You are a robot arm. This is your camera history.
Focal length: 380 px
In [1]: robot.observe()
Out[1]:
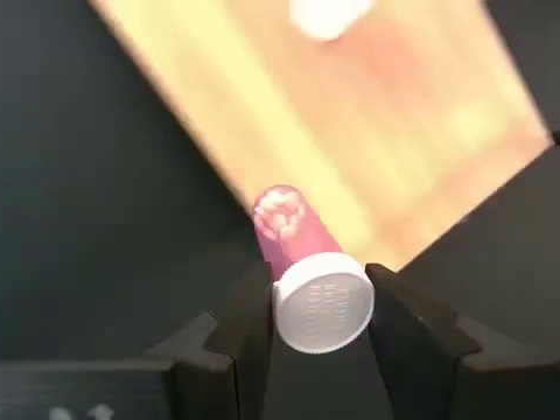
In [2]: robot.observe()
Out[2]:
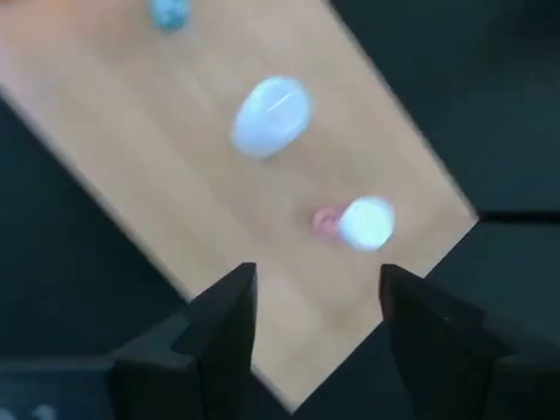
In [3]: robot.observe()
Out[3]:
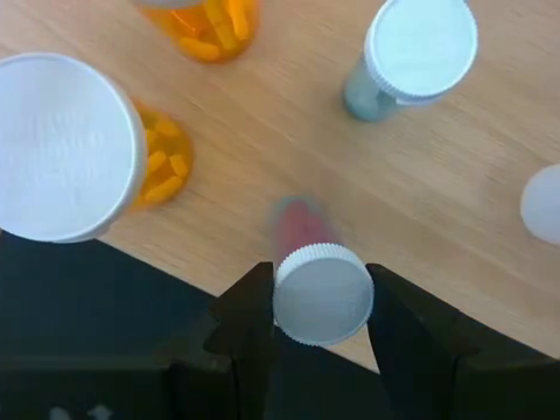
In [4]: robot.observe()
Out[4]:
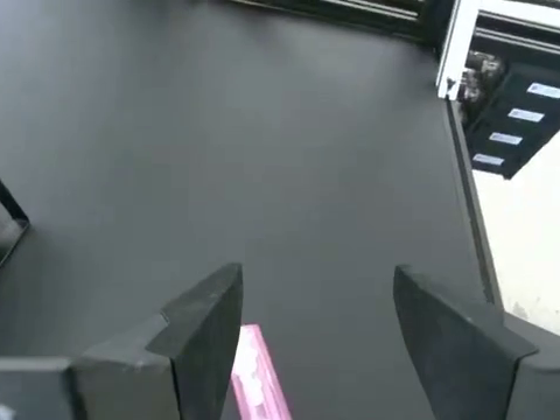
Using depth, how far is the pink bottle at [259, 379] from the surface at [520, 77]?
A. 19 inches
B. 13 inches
A.
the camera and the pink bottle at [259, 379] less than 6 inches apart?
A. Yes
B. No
B.
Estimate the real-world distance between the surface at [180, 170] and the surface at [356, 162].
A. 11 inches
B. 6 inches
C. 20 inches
B.
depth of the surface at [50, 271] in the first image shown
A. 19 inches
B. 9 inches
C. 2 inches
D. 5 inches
B.
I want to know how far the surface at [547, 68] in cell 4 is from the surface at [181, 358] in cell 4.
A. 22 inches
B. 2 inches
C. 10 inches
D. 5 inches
A.
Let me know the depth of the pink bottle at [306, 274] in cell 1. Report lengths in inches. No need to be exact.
3 inches
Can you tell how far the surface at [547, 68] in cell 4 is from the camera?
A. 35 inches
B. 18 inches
B.
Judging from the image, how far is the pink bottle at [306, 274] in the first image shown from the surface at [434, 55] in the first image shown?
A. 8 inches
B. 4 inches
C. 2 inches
A.
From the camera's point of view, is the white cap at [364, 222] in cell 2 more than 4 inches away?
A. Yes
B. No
A.
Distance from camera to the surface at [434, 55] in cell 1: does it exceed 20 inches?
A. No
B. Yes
A.
